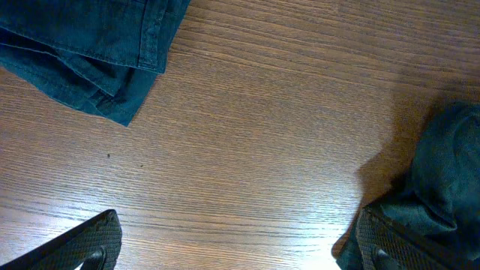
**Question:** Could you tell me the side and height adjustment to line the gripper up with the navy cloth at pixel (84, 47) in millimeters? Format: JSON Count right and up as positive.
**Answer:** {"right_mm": -103, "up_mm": 54}

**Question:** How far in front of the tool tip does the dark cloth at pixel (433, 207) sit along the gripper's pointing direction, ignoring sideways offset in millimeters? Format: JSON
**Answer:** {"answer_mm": 92}

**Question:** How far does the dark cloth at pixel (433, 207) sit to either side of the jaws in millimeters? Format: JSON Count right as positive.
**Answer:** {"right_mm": 171}

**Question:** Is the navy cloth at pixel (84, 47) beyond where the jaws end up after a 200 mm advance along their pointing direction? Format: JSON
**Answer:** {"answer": false}

